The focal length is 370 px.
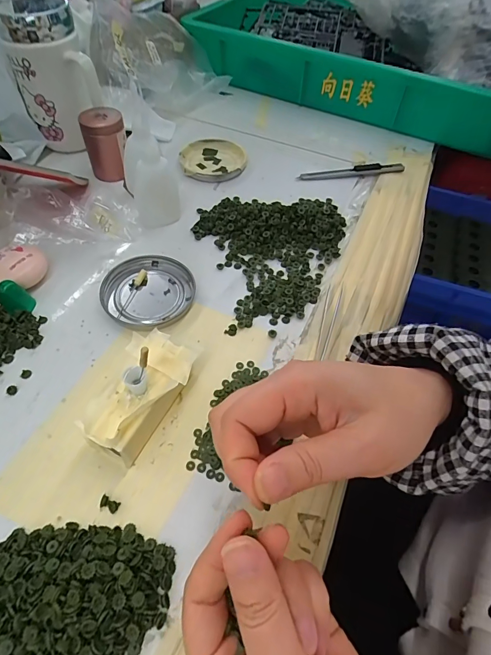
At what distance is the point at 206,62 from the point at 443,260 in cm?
69.9

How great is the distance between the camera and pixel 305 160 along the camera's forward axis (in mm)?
462

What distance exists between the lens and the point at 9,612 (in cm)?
19.2

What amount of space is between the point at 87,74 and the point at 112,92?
7.4 centimetres

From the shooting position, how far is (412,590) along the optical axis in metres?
0.315

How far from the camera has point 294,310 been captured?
0.323 meters

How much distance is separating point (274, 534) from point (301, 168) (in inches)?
16.01

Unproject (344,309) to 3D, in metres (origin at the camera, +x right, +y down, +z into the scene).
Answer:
(0.086, -0.016, 0.326)

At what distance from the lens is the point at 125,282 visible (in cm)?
33.3

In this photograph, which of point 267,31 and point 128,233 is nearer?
point 128,233

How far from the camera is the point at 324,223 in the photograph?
1.236 ft

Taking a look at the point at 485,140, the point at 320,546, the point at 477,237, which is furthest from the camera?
the point at 477,237

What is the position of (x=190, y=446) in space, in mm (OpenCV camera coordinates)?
(-38, 80, 255)

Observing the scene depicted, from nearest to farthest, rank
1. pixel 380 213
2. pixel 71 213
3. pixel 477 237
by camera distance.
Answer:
1. pixel 71 213
2. pixel 380 213
3. pixel 477 237

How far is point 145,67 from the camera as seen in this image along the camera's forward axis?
1.582ft

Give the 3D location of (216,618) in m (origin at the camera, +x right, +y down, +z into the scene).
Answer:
(-0.013, 0.127, 0.167)

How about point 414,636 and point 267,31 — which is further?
point 267,31

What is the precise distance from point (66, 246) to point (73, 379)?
134 mm

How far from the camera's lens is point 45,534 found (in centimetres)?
21.5

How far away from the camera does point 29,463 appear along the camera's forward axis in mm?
244

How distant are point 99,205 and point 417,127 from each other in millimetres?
428

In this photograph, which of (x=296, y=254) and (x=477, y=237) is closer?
(x=296, y=254)

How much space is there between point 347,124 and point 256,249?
0.313 metres
